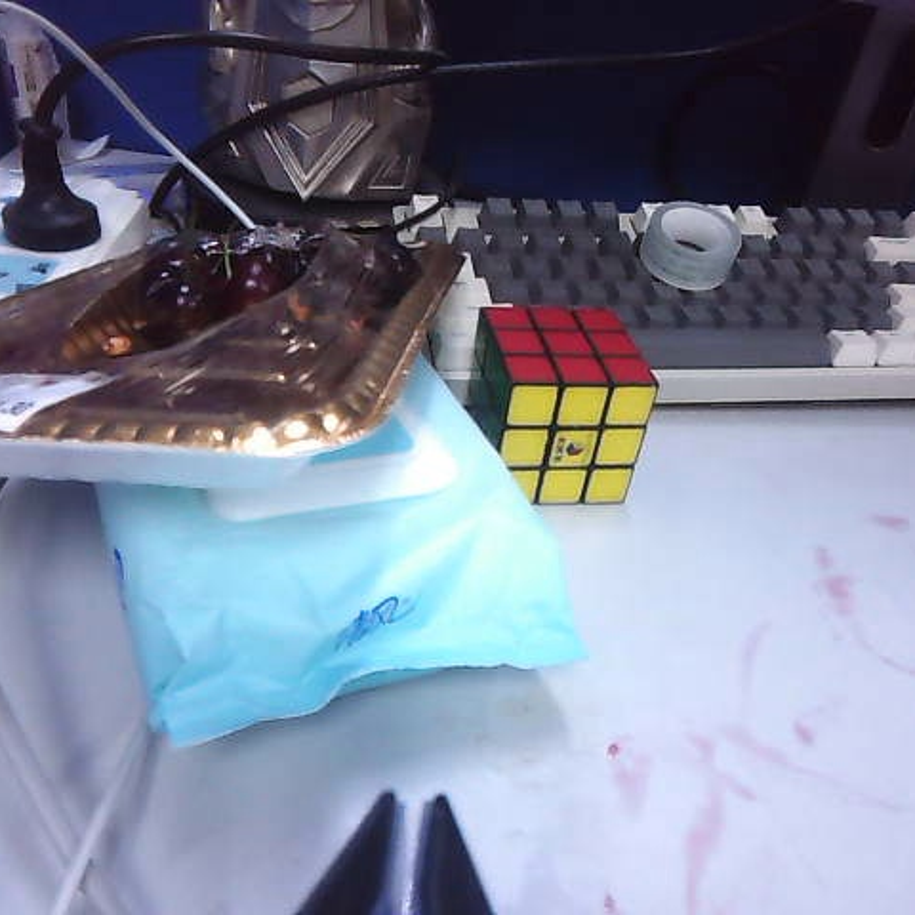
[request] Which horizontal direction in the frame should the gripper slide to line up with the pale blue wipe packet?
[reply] Left
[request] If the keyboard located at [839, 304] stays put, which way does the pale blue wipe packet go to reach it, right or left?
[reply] Right
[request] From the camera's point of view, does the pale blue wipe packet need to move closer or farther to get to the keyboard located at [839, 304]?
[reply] Farther
